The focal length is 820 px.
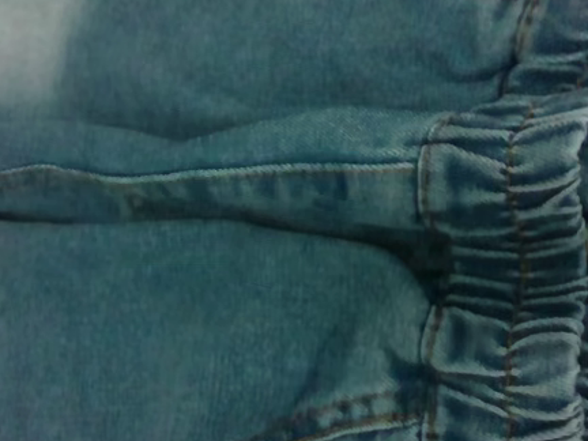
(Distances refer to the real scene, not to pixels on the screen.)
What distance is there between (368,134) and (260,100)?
0.223 feet

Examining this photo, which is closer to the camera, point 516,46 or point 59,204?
point 516,46

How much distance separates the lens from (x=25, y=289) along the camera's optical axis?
32.2 cm

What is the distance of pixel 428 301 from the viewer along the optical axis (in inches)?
8.75

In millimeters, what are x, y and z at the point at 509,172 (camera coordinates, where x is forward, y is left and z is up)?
(209, -55, 12)

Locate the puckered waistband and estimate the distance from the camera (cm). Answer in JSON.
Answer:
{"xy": [530, 343], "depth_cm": 20.1}

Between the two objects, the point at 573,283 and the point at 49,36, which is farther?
the point at 49,36

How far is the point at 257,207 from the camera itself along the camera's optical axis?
261 millimetres

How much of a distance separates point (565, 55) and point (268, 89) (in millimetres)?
106

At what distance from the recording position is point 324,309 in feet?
0.779

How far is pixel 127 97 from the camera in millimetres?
332

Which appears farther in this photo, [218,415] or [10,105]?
[10,105]

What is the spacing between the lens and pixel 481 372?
0.206m

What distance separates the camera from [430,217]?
0.223 meters

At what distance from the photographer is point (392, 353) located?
0.223m

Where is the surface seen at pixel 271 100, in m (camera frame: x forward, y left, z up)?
(0.293, 0.008, 0.042)

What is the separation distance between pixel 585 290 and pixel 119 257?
6.27 inches

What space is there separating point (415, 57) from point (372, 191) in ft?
0.182
